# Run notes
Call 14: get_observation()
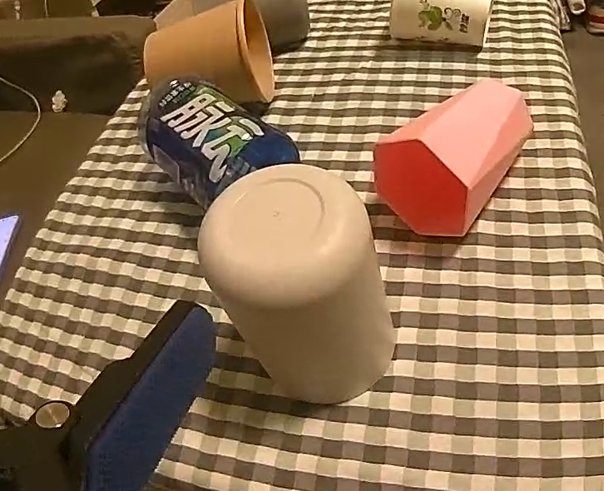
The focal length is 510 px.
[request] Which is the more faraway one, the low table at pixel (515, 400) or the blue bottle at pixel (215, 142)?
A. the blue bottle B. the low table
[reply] A
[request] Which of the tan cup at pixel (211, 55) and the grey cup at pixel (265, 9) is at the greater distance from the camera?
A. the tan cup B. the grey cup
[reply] B
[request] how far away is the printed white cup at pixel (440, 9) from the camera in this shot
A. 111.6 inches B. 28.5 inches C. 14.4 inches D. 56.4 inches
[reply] C
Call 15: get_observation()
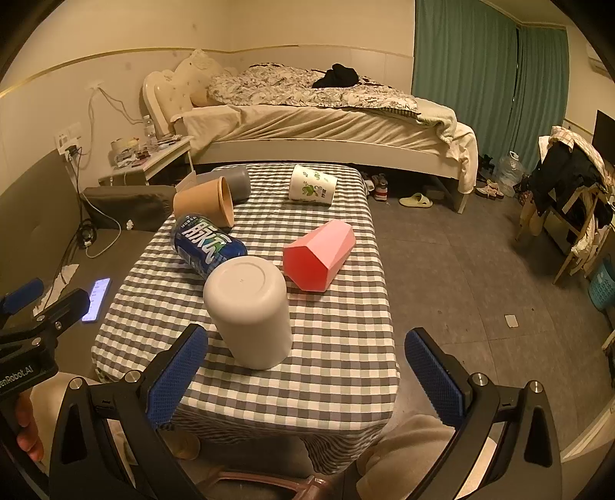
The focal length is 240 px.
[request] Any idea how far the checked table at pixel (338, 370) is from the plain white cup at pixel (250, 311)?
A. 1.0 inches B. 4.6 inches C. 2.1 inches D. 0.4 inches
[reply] B
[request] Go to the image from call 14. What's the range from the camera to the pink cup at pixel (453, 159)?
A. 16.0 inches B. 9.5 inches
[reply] B
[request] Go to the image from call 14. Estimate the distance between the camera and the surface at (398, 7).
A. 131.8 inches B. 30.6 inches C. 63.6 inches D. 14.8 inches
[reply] D
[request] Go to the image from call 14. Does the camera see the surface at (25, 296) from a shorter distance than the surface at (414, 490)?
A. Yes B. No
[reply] B
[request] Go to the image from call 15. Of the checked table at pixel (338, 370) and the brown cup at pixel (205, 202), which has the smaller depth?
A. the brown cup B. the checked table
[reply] B
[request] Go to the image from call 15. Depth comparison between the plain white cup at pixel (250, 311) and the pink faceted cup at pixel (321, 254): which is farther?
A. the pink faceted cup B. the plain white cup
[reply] A
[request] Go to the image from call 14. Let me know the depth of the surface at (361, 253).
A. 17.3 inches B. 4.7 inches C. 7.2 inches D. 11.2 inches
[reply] C
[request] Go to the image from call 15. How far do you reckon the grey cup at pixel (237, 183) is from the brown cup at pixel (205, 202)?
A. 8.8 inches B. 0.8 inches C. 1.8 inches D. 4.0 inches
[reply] D
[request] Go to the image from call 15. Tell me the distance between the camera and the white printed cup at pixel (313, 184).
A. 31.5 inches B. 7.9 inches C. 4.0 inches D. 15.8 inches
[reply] D
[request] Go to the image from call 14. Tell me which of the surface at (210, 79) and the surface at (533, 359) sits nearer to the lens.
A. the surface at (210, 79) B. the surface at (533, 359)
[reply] B
